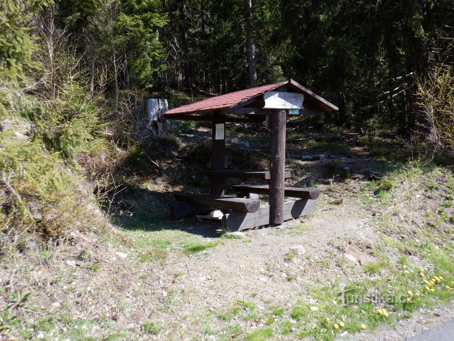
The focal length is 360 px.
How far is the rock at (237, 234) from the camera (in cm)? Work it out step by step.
Edge pixels: (228, 233), (244, 235)
True span ≈ 30.2 cm
Span in the image = √((244 − 228)² + (235 − 233)²) = 16 px
Depth = focal length × true span / span in the image = 360 × 30.2 / 16 = 679.5 cm
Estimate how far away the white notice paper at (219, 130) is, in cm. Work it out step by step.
Edge pixels: (219, 123), (219, 139)
True span ≈ 36.2 cm
Span in the image = 139 − 123 = 16 px
Depth = focal length × true span / span in the image = 360 × 36.2 / 16 = 814.5 cm
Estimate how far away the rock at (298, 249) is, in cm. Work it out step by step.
Edge pixels: (290, 250), (304, 248)
True span ≈ 23.7 cm
Span in the image = √((304 − 290)² + (250 − 248)²) = 14 px
Depth = focal length × true span / span in the image = 360 × 23.7 / 14 = 609.4 cm
